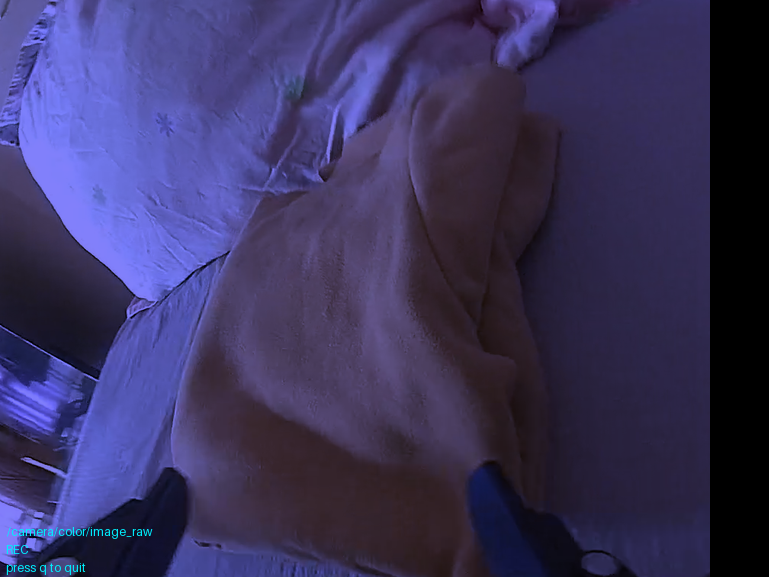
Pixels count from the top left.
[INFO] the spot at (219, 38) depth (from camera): 30.7 cm.
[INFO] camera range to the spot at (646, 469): 10.9 cm.
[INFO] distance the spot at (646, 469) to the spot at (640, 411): 1.8 cm.
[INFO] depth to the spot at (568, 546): 7.2 cm.
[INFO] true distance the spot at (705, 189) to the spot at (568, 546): 14.1 cm.
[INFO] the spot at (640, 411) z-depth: 12.0 cm.
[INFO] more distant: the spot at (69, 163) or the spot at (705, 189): The spot at (69, 163).
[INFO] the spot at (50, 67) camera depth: 35.2 cm.
